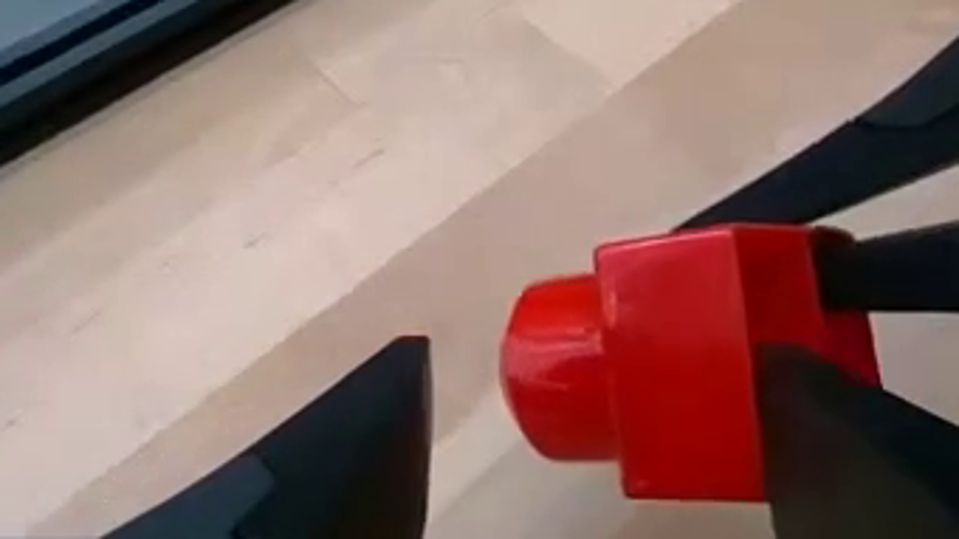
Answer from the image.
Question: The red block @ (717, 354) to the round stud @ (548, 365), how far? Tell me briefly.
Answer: 2.3 cm or so.

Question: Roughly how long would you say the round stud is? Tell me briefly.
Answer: Around 2.5 cm, longest side.

